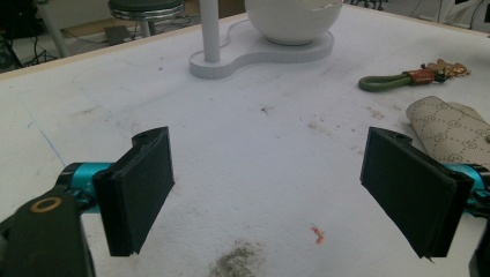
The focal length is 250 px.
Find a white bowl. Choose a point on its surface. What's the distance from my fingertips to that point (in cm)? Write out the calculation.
Where the fingertips would meet: pixel (266, 155), depth ≈ 11.4 cm
White bowl: pixel (291, 21), depth ≈ 31.7 cm
Ahead = object depth - fingertip depth = 31.7 - 11.4 = 20.3 cm
Right of the fingertips ≈ 5.0 cm
Down from the fingertips ≈ -15.6 cm
Straight-line distance = √(ahead² + right² + down²) = √(20.3² + 5.0² + (-15.6)²) = 26.1 cm
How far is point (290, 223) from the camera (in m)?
0.16
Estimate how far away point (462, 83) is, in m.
0.32
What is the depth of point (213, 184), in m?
0.18
